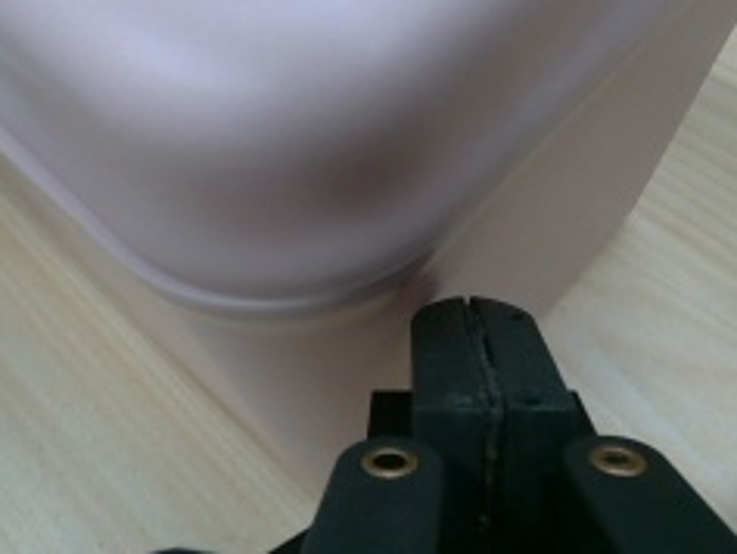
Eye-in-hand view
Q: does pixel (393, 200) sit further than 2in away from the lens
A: yep
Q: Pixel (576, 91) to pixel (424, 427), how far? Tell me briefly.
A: Straight line: 2.0in.
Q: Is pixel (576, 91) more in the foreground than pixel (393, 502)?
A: nope
